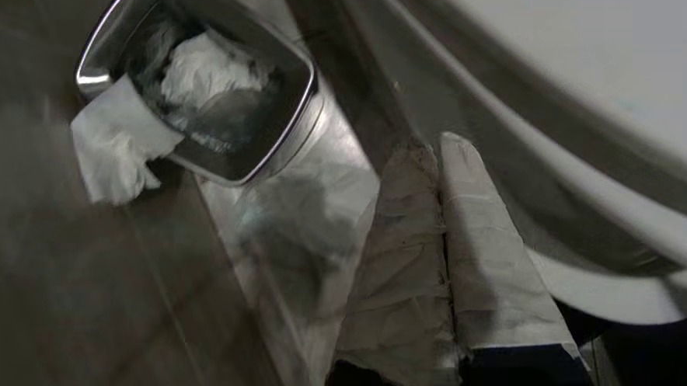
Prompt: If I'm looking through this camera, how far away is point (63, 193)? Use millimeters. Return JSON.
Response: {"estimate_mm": 459}

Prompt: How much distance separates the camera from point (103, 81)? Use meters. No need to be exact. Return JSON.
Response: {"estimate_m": 0.54}

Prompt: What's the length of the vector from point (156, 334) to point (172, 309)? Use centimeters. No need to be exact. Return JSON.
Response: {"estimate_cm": 6}

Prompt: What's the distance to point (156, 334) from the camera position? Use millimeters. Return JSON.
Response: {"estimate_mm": 527}

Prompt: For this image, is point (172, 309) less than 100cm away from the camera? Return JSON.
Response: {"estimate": true}

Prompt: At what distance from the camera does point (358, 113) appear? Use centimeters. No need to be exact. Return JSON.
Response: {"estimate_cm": 85}

